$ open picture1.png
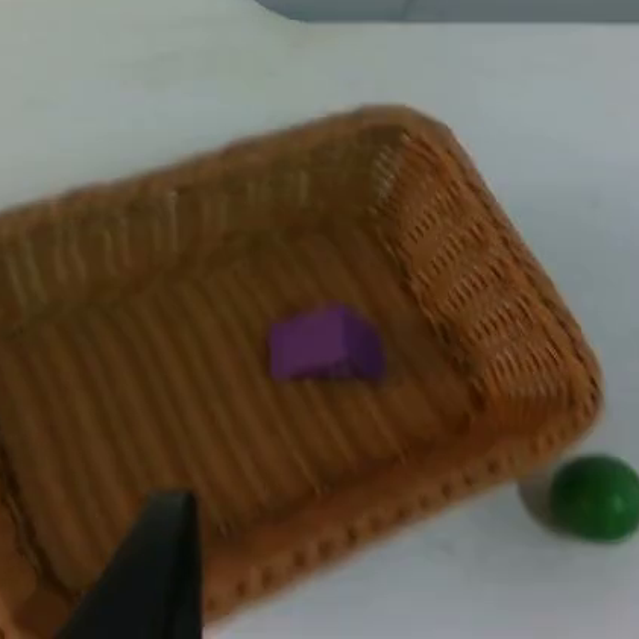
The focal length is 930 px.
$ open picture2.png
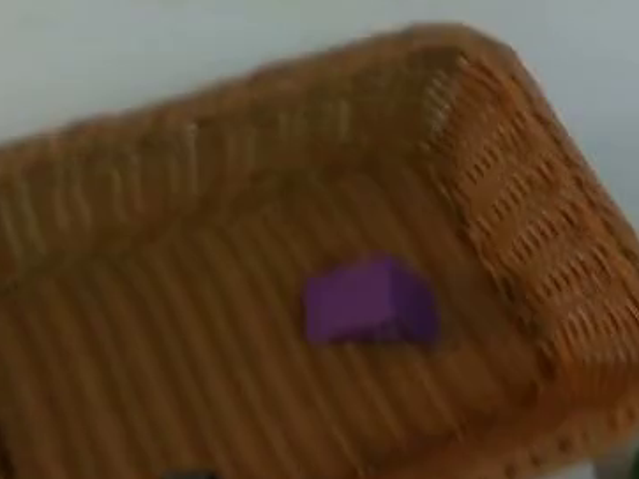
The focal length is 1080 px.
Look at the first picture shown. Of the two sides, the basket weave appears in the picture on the left.
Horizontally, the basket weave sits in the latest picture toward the left.
